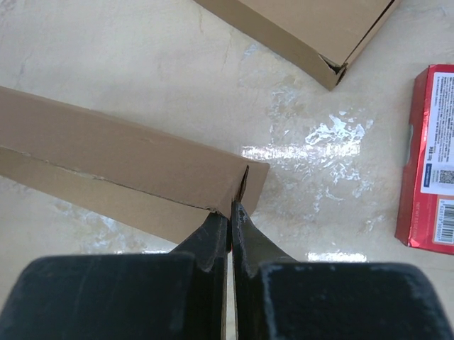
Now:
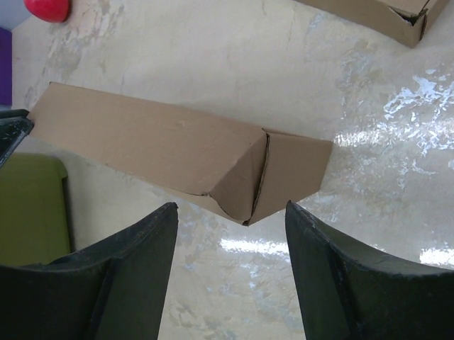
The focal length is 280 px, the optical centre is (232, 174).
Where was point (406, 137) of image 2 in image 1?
[322, 167]
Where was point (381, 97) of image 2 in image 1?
[304, 129]
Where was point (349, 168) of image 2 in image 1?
[273, 192]
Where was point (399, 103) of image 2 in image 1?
[317, 136]
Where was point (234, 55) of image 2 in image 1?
[166, 66]
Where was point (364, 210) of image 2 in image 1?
[285, 231]
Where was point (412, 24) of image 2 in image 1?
[336, 73]
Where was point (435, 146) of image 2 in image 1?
[343, 176]
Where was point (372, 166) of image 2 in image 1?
[293, 191]
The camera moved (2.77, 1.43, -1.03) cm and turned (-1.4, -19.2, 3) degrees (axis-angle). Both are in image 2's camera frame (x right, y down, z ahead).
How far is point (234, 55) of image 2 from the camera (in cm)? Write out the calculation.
Same point in image 1: (166, 66)
Lens distortion: small
Without the rotation = (166, 66) rotated by (1.4, 19.2, -3) degrees = (255, 62)
Disparity in x = 255 - 234 = 21 px
Pixels from centre = 255 - 232 = 23 px
Depth = (focal length * move right - pixels from centre * move ahead) / disparity = (280 * 2.77 - 23 * (-1.03)) / 21 = (775.6 - (-23.69)) / 21 = 799.29 / 21 = 38.1 cm
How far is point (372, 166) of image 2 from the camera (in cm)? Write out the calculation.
Same point in image 1: (293, 191)
Lens distortion: small
Without the rotation = (293, 191) rotated by (1.4, 19.2, -3) degrees = (404, 180)
Disparity in x = 404 - 372 = 32 px
Pixels from centre = 404 - 232 = 172 px
Depth = (focal length * move right - pixels from centre * move ahead) / disparity = (280 * 2.77 - 172 * (-1.03)) / 32 = (775.6 - (-177.16)) / 32 = 952.76 / 32 = 29.8 cm
